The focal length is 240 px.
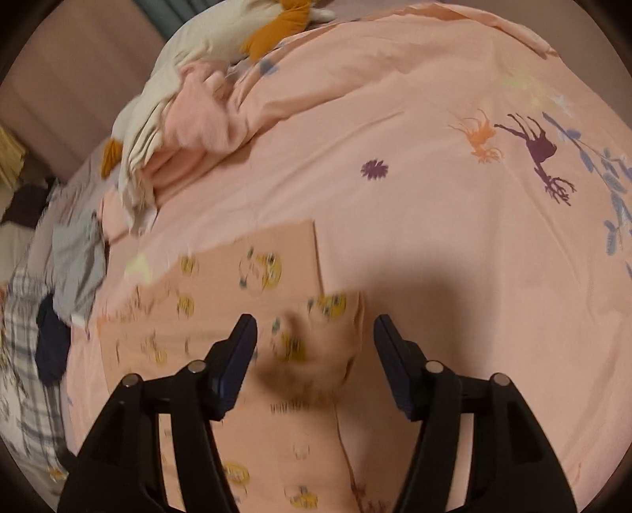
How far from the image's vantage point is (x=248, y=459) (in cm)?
13.8

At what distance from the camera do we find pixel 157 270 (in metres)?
0.27

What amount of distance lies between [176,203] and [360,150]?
27.0cm

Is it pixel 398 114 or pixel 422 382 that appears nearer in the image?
pixel 422 382

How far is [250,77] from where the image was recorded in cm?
26.4

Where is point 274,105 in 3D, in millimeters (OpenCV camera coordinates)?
(-54, -193, 259)

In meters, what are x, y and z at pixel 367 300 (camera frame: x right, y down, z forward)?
(0.034, 0.028, 0.162)

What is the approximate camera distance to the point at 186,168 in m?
0.28

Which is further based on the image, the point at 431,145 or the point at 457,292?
the point at 431,145

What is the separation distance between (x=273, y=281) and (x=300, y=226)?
2.04 inches

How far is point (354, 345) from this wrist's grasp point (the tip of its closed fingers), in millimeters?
39

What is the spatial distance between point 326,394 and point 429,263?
0.11m

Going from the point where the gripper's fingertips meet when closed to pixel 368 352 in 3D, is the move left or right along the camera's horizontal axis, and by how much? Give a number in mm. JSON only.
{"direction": "right", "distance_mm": 33}

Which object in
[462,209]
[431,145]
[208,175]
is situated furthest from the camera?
[208,175]

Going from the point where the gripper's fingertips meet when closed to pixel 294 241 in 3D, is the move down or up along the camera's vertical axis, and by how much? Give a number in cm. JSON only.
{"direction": "up", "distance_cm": 5.0}

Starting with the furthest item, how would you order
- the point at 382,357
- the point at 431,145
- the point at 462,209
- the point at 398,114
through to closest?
the point at 398,114 → the point at 431,145 → the point at 462,209 → the point at 382,357

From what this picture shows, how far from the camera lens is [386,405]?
0.13 meters

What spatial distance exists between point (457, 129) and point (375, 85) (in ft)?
0.41

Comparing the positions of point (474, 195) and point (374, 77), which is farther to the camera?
point (374, 77)

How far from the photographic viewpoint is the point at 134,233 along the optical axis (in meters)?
0.32

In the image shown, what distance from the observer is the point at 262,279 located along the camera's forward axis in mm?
200

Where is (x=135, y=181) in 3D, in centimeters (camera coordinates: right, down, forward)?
(-24.5, -10.4, 24.9)

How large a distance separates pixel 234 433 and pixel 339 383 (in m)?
0.10

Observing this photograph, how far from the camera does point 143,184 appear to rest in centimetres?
26.8

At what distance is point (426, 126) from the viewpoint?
0.20 metres

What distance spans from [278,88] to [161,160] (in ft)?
0.57

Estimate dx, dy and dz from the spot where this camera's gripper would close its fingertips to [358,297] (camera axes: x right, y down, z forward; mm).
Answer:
(27, -10, 35)
